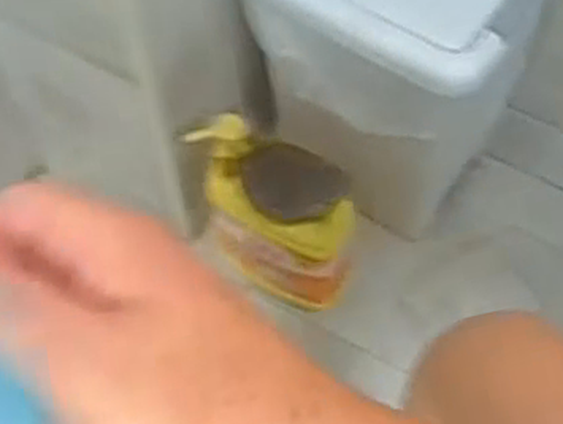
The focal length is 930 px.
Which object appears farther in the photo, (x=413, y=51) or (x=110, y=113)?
(x=110, y=113)

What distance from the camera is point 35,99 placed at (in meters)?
0.99

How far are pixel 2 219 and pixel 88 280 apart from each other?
0.04m

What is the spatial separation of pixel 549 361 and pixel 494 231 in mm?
578

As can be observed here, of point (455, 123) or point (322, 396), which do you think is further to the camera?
point (455, 123)

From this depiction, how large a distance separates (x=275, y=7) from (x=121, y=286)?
1.989 ft

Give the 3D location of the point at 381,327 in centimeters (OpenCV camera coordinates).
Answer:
(11.2, 13.0, 103.5)

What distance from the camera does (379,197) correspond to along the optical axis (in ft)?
3.37

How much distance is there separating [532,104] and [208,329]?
884mm

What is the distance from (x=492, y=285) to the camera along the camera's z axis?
40.00 inches

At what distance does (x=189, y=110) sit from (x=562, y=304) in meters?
0.46

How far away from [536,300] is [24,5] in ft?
1.99

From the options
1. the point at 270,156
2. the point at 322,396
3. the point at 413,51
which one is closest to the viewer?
the point at 322,396

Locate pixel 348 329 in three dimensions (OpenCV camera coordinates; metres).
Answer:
(0.075, 0.132, 1.039)

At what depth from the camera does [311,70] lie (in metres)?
0.88

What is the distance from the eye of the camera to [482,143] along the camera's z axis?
3.516 feet

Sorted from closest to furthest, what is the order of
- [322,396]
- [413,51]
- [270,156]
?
1. [322,396]
2. [413,51]
3. [270,156]

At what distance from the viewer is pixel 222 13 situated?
34.25 inches

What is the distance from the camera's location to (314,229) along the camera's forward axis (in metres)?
0.89

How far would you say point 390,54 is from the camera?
0.81 meters

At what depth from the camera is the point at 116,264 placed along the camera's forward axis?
27.2 cm

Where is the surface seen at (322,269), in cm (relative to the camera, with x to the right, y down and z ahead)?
(4.2, 5.8, 93.7)
